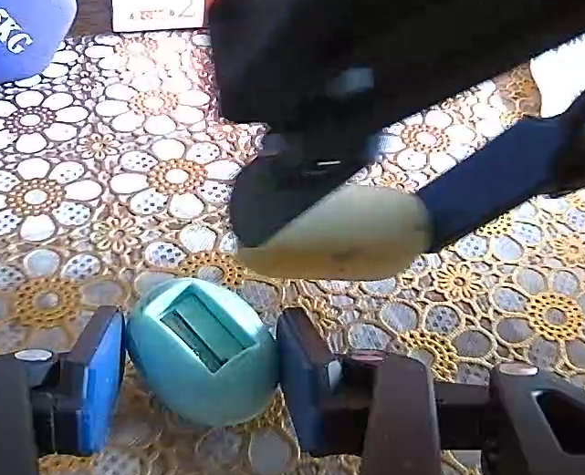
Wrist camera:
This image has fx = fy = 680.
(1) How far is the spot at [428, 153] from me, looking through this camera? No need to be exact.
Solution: 0.26 m
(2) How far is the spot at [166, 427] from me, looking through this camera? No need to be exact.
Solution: 0.16 m
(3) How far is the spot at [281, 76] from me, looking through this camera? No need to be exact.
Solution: 0.09 m
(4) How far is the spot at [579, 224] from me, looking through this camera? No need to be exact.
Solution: 0.24 m
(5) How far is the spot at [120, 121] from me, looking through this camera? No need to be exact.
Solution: 0.25 m
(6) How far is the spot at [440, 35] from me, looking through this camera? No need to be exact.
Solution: 0.08 m
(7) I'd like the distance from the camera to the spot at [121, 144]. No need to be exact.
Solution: 0.24 m
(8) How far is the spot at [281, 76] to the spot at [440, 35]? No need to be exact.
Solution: 0.02 m
